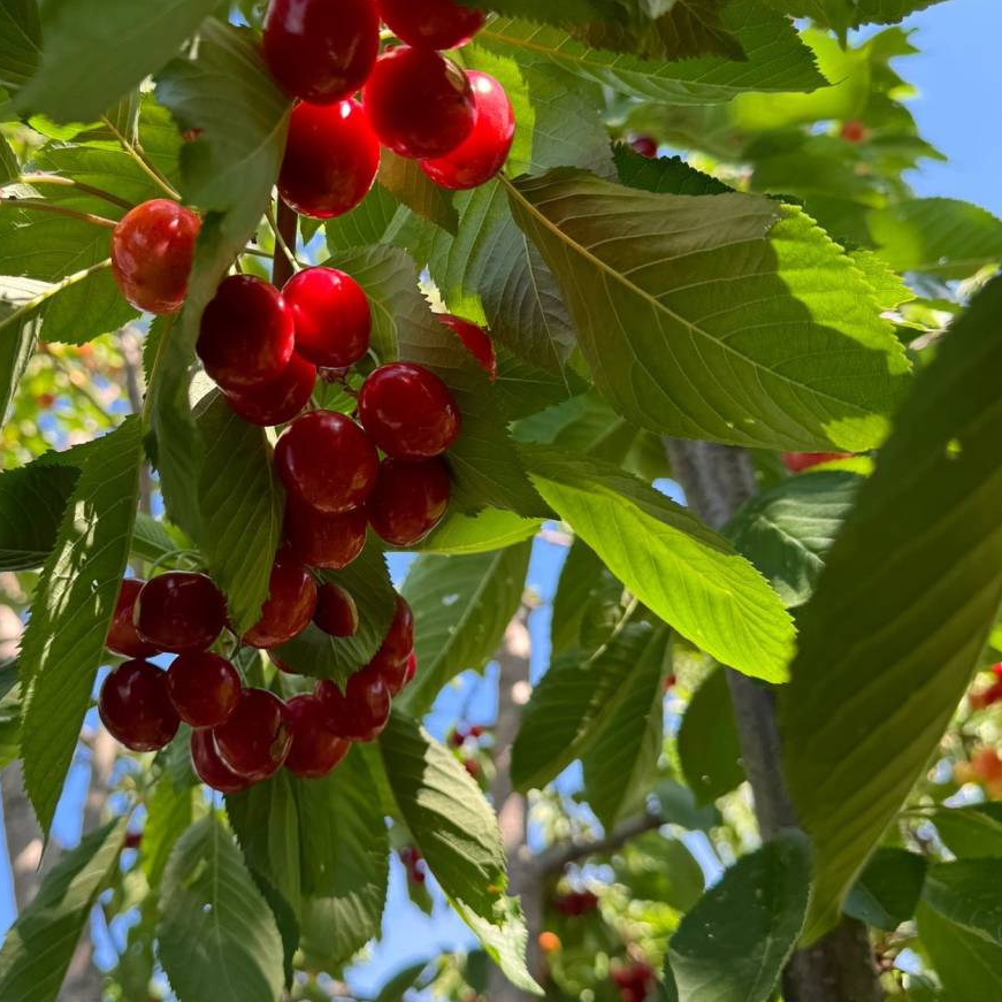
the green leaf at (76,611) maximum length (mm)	95
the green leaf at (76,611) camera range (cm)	42.4
